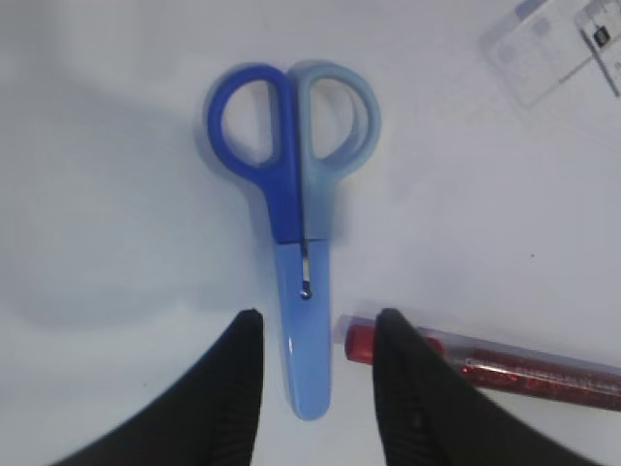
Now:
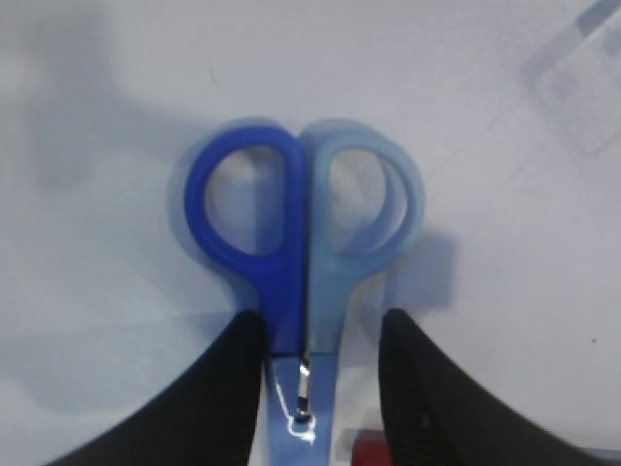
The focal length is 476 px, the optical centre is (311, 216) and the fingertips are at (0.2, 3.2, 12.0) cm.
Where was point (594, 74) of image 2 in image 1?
[529, 48]
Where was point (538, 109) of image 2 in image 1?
[488, 70]
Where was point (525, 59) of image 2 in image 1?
[480, 33]
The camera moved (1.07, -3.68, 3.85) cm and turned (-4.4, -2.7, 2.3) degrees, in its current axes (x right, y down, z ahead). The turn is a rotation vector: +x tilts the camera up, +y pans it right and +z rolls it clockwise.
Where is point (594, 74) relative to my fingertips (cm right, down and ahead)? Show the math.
Match in image 1: (529, 48)
Lens distortion: small
With the camera's turn undone = (529, 48) rotated by (4.4, 2.7, -2.3) degrees = (556, -9)
Parallax in y = -9 - 74 = -83 px
Pixels from centre = -9 - 216 = -225 px
Depth = (focal length * move down - pixels from centre * move ahead) / parallax = (476 * (-3.68) - (-225) * 3.85) / (-83) = (-1751.68 - (-866.25)) / (-83) = -885.43 / (-83) = 10.7 cm
Right of the camera = (x - centre x) * depth / focal length = (594 - 311) * 10.7 / 476 = 6.4 cm
Down from the camera = (y - centre y) * depth / focal length = (74 - 216) * 10.7 / 476 = -3.2 cm
Offset = (right, down, depth) - fingertips = (6.4, -3.2, 10.7) - (0.2, 3.2, 12.0) = (6.2, -6.4, -1.3) cm
Would closing now pinch that exact spot? no
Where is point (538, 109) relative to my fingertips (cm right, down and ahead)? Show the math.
Match in image 1: (488, 70)
Lens distortion: small
With the camera's turn undone = (488, 70) rotated by (4.4, 2.7, -2.3) degrees = (512, 18)
Parallax in y = 18 - 109 = -91 px
Pixels from centre = 18 - 216 = -198 px
Depth = (focal length * move down - pixels from centre * move ahead) / parallax = (476 * (-3.68) - (-198) * 3.85) / (-91) = (-1751.68 - (-762.3)) / (-91) = -989.38 / (-91) = 10.9 cm
Right of the camera = (x - centre x) * depth / focal length = (538 - 311) * 10.9 / 476 = 5.2 cm
Down from the camera = (y - centre y) * depth / focal length = (109 - 216) * 10.9 / 476 = -2.5 cm
Offset = (right, down, depth) - fingertips = (5.2, -2.5, 10.9) - (0.2, 3.2, 12.0) = (5.0, -5.7, -1.1) cm
Would closing now pinch that exact spot? no
